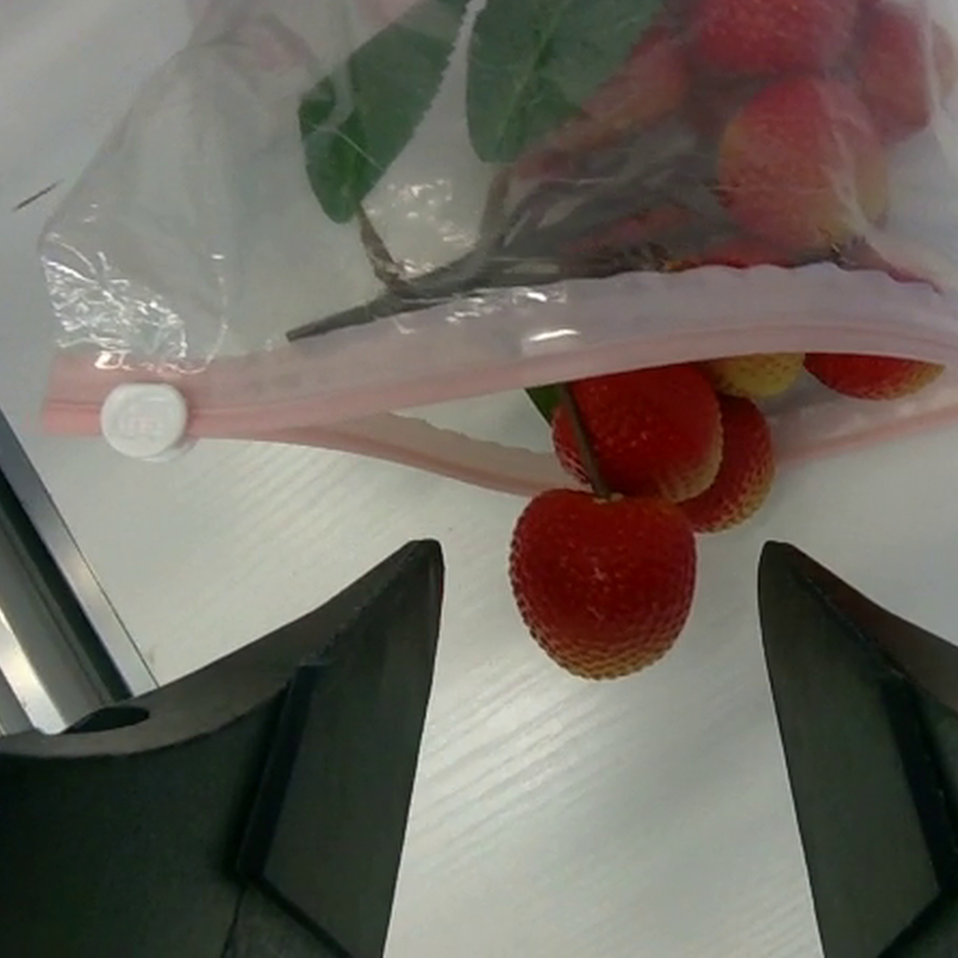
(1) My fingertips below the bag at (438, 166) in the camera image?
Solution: yes
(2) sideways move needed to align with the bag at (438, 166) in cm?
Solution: 3.2 cm left
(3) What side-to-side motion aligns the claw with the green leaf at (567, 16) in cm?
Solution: 0.6 cm left
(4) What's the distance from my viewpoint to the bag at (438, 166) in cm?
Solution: 17.0 cm
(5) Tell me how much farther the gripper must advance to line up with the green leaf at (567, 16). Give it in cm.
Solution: 9.4 cm
